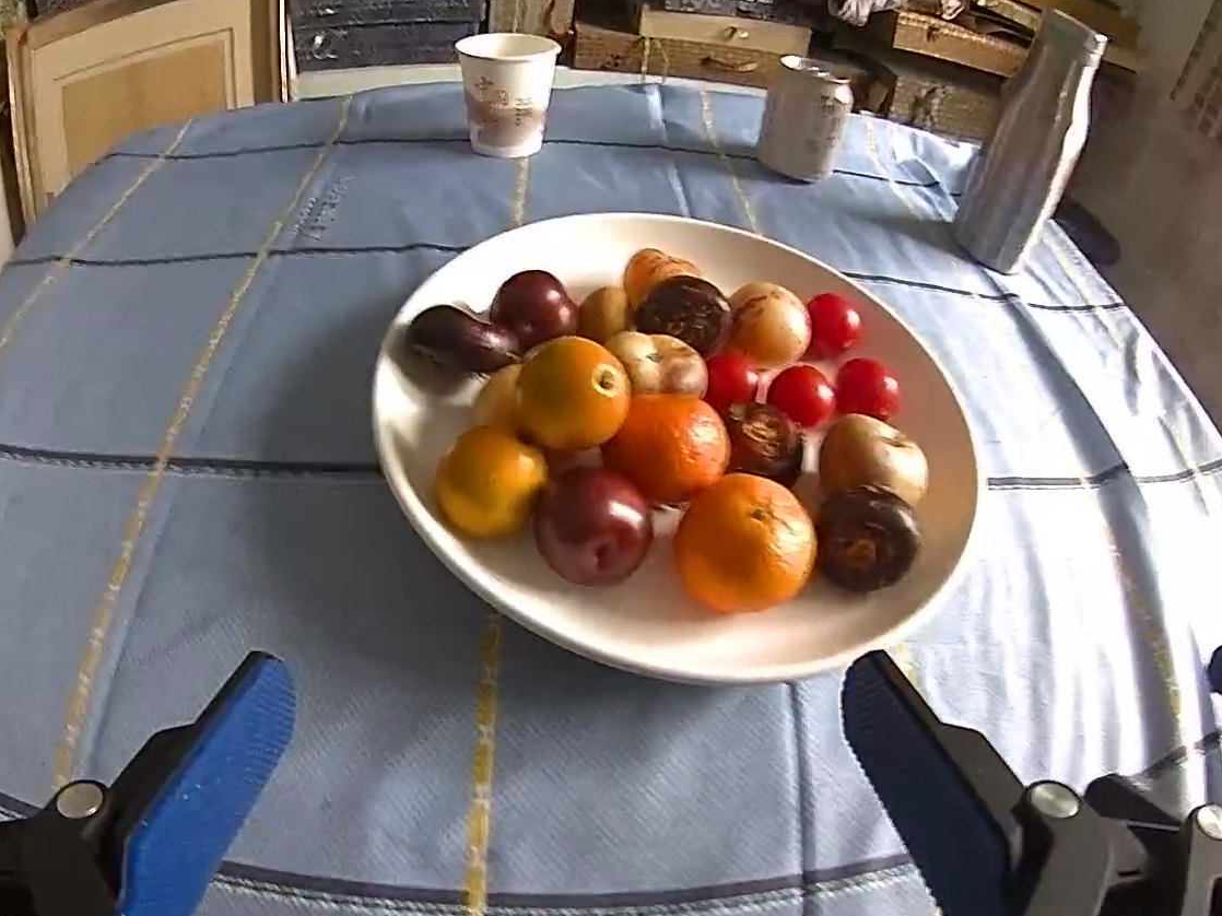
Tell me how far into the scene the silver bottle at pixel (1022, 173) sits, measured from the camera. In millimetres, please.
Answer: 369 mm
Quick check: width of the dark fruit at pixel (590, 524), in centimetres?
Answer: 3.8 cm
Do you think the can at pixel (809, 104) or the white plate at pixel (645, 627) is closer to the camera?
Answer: The white plate
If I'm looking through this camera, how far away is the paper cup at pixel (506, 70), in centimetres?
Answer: 39.7 cm
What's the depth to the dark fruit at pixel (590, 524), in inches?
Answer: 8.3 in
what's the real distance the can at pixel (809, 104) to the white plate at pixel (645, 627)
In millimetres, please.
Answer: 408 mm
